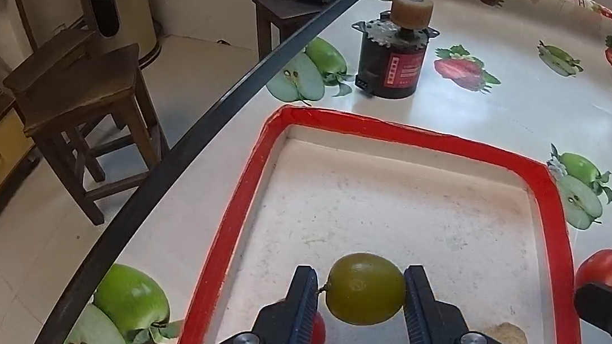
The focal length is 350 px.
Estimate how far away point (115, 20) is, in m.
1.23
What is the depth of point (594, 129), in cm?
32.6
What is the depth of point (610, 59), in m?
0.45
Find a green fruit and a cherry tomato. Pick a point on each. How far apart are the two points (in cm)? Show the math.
Green fruit: at (364, 288), depth ≈ 11.0 cm
Cherry tomato: at (608, 268), depth ≈ 12.3 cm
Difference across the image ≈ 11.0 cm
Depth difference = 12.3 − 11.0 = 1.3 cm
Distance = √(difference across the image² + depth difference²) = √(11.0² + 1.3²) = 11.1 cm
